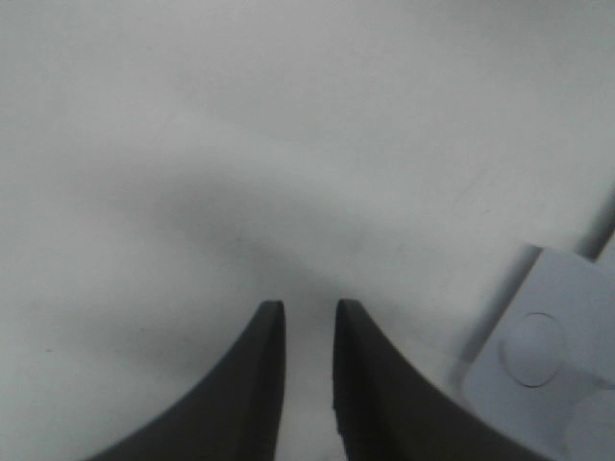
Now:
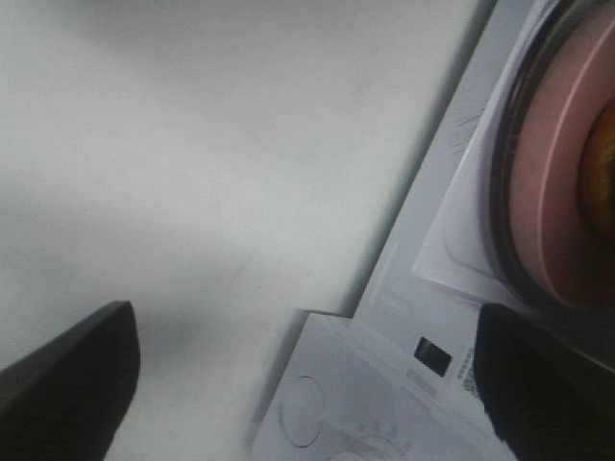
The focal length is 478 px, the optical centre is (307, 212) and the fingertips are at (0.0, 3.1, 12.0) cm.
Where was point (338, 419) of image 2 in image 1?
[585, 360]
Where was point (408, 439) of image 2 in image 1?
out of view
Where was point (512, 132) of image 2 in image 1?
out of view
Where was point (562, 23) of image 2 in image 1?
out of view
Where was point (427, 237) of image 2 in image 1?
out of view
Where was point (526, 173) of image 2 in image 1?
out of view
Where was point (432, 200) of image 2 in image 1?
out of view
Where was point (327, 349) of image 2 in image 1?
[570, 285]
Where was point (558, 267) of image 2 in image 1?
out of view
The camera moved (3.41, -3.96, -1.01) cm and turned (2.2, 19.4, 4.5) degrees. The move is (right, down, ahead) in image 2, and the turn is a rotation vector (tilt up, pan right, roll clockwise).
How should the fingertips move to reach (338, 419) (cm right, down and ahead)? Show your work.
In image 1: (585, 360)
Lens distortion: small
With the camera's turn undone = (585, 360) rotated by (-2.2, -19.4, -4.5) degrees = (410, 347)
Shift in x = 410 - 338 = 72 px
Pixels from centre = 410 - 307 = 103 px
Depth = (focal length * move right - pixels from centre * move ahead) / shift = (478 * 3.41 - 103 * (-1.01)) / 72 = (1629.98 - (-104.03)) / 72 = 1734.01 / 72 = 24.1 cm
Right of the camera = (x - centre x) * depth / focal length = (338 - 307) * 24.1 / 478 = 1.6 cm
Down from the camera = (y - centre y) * depth / focal length = (419 - 212) * 24.1 / 478 = 10.4 cm
From the fingertips = (right, down, depth) - fingertips = (1.6, 10.4, 24.1) - (0.0, 3.1, 12.0) = (1.6, 7.3, 12.1) cm
If I closed now, would that point be between the fingertips? no
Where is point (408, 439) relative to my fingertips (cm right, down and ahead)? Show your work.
In image 1: out of view, so can't triangulate
Depth by eye ~ 21.2 cm
Right of the camera = (x - centre x) * depth / focal length = (408 - 307) * 21.2 / 478 = 4.5 cm
Down from the camera = (y - centre y) * depth / focal length = (439 - 212) * 21.2 / 478 = 10.1 cm
From the fingertips = (right, down, depth) - fingertips = (4.5, 10.1, 21.2) - (0.0, 3.1, 12.0) = (4.5, 7.0, 9.2) cm
If I closed now, would that point be between the fingertips? no
